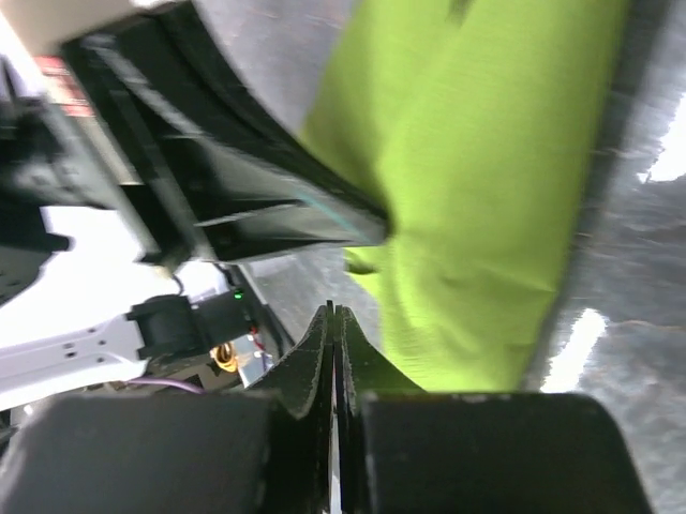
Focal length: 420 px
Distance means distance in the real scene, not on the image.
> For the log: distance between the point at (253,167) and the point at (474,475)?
0.147 meters.
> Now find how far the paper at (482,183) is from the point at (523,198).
0.014 meters.
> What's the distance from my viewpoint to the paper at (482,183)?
0.119 meters.
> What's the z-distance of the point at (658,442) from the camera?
0.106 meters.
